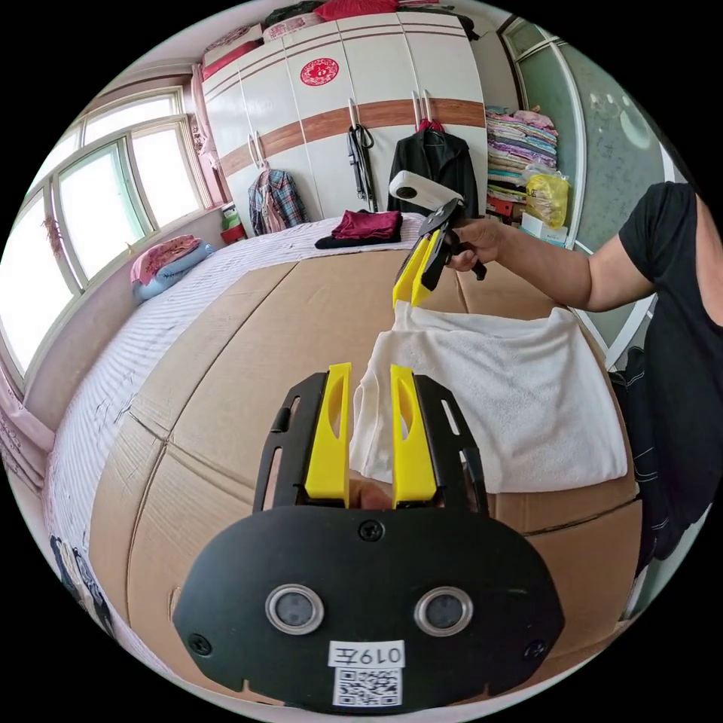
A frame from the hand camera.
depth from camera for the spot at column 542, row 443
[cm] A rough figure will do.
21 centimeters
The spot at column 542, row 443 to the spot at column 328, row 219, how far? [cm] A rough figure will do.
166 centimeters
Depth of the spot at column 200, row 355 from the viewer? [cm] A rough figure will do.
48 centimeters
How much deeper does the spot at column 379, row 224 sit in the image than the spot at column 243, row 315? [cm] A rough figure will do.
28 centimeters
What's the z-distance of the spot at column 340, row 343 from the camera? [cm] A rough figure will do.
41 centimeters
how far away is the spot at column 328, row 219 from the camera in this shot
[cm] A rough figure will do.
130 centimeters
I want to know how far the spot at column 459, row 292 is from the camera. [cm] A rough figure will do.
47 centimeters
